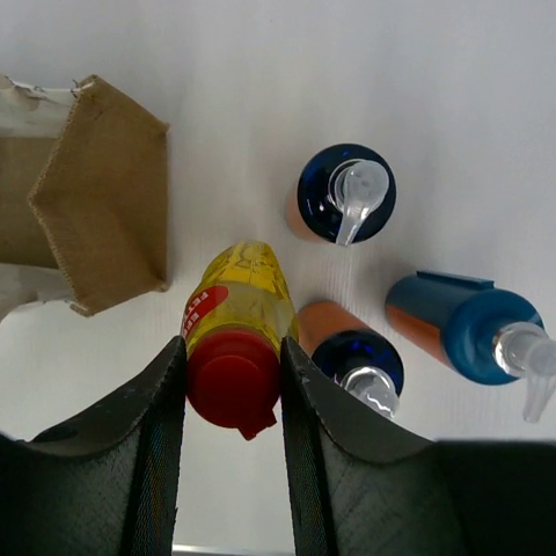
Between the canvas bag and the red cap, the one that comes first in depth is the red cap.
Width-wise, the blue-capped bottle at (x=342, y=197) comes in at 5.4 cm.
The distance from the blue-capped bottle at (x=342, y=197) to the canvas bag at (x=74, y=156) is 14.5 cm.
